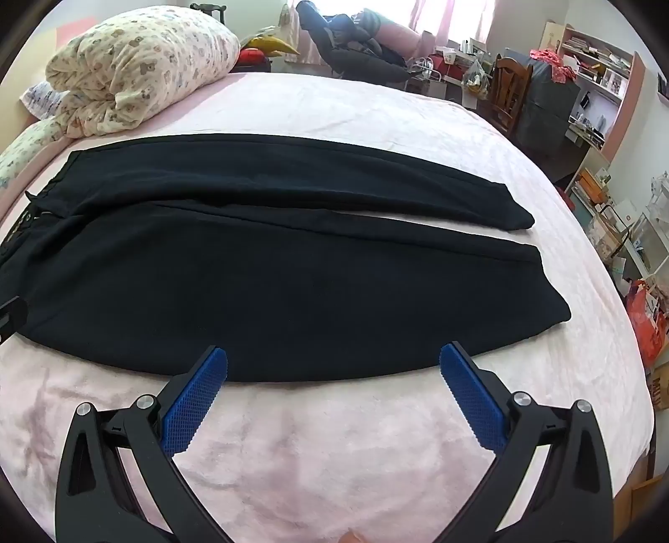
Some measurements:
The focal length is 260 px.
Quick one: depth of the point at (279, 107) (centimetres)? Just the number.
58.2
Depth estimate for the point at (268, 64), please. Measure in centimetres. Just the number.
134.7
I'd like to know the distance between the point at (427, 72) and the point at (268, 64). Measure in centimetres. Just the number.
113.6
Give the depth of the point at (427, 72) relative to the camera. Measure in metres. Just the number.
1.350
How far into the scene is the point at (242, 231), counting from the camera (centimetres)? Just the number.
23.8
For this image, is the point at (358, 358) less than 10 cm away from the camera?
no
